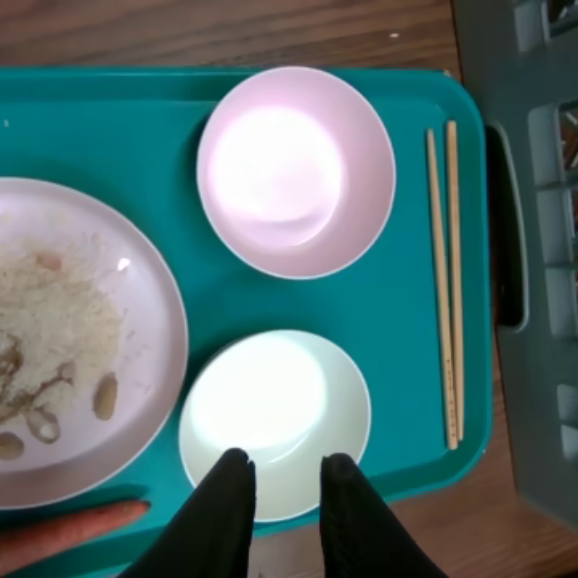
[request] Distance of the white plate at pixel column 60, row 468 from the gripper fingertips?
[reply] Around 26.7 cm
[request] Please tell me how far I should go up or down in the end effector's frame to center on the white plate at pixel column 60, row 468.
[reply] Down: 16.1 cm
